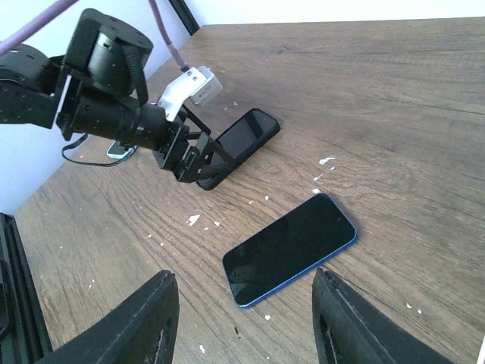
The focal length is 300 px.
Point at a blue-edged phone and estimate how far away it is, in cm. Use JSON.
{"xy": [315, 230], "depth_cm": 31.5}
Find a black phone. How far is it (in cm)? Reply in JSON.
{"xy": [248, 134], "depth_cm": 45.2}
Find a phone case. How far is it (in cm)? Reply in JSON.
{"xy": [217, 178], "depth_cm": 43.0}
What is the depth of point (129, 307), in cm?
6.8
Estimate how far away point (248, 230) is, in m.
0.37
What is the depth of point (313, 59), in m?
0.51
